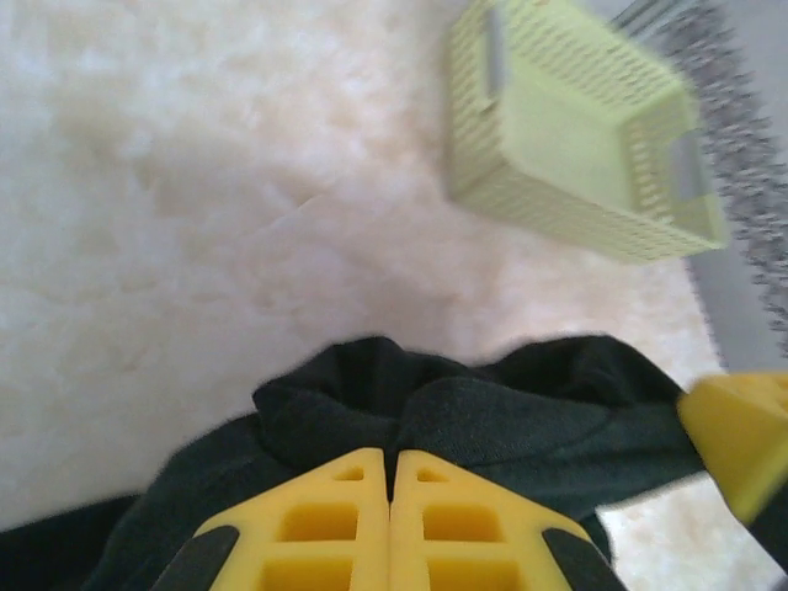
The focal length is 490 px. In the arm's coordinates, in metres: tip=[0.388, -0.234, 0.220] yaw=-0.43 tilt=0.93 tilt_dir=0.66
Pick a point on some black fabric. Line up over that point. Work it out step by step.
Black fabric: pixel (493, 413)
Going straight down, the gripper lands at: (187, 470)
Gap right in the picture ≈ 0.032 m
Gap up in the picture ≈ 0.015 m
Picture right, in the arm's axes = (cos(yaw), sin(yaw)) = (cos(-0.43), sin(-0.43)) = (0.909, -0.417)
Picture up, in the arm's axes = (-sin(yaw), cos(yaw)) = (0.417, 0.909)
Move = gap right * picture right + gap up * picture up = 0.032 * (0.909, -0.417) + 0.015 * (0.417, 0.909) = (0.035, 0.000) m
Goal = tip + move = (0.388, -0.234) + (0.035, 0.000) = (0.423, -0.234) m
Distance to move = sqrt(0.035^2 + 0.000^2) = 0.035 m
Already lined up (within 0.02 m)? 0.035 >= 0.02, so no
